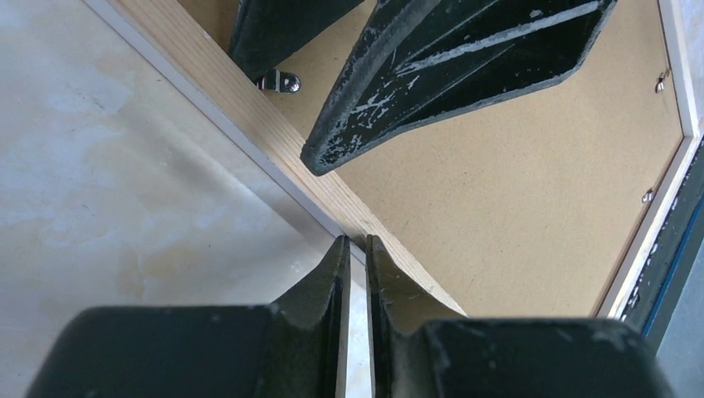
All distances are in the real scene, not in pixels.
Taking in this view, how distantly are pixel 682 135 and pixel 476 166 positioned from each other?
0.323 meters

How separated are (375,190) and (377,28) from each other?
0.321 ft

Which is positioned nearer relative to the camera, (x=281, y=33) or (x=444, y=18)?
(x=444, y=18)

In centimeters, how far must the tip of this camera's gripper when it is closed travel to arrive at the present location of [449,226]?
6.9

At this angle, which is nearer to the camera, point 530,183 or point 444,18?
point 444,18

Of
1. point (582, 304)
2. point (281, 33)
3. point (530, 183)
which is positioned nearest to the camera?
point (281, 33)

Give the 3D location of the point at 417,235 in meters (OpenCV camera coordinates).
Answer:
(0.030, 0.019, 0.185)

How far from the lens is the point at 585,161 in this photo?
267 millimetres

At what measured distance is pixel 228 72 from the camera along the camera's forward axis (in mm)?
113

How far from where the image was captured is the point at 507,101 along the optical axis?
210 mm

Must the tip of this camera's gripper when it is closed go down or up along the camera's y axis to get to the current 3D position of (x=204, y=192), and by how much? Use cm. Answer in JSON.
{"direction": "up", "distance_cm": 2.2}

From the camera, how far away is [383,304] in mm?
77

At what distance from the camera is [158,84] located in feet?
0.390

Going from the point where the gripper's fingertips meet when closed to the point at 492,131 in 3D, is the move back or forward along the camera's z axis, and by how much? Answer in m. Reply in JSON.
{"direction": "forward", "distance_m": 0.057}

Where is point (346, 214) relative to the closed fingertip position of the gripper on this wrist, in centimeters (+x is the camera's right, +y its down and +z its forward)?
(-0.5, -1.3, -0.5)

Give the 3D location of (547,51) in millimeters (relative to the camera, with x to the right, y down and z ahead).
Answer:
(52, -40, 97)

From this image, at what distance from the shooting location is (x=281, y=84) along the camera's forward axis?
134mm

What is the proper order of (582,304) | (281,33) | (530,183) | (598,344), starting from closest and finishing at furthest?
(598,344)
(281,33)
(530,183)
(582,304)

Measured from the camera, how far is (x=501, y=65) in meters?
0.099

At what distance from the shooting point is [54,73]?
0.105 meters

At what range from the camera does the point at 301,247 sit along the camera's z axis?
0.157 meters

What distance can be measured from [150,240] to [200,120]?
4.6 centimetres

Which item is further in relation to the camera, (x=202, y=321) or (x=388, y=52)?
(x=388, y=52)

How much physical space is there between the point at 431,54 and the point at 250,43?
61 millimetres

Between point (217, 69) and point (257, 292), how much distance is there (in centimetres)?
8.7

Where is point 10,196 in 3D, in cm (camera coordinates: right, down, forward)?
(-10.1, -0.1, 10.3)

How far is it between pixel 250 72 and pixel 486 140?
0.452 ft
